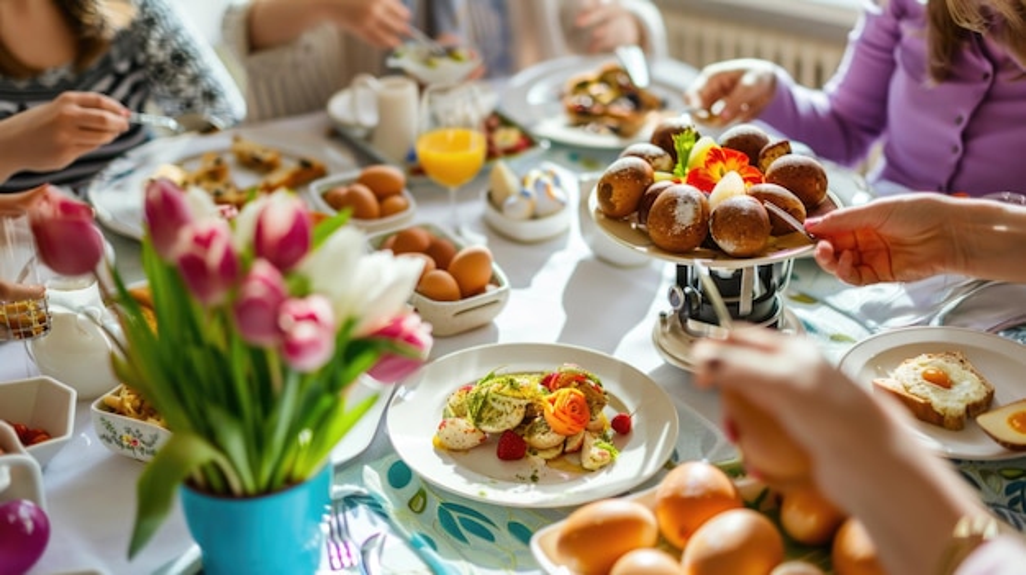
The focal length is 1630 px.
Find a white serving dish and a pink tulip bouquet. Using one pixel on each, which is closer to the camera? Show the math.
White serving dish: pixel (459, 308), depth ≈ 170.6 cm
Pink tulip bouquet: pixel (246, 335), depth ≈ 119.7 cm
Compare the depths: 119.7 < 170.6
Closer to the camera: pink tulip bouquet
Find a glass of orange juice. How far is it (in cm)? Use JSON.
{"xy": [451, 140], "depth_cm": 199.5}
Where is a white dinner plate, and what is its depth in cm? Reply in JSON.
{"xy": [525, 472], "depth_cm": 150.1}
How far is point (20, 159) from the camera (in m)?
1.759
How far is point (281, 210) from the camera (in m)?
1.231
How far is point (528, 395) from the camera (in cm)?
152.0
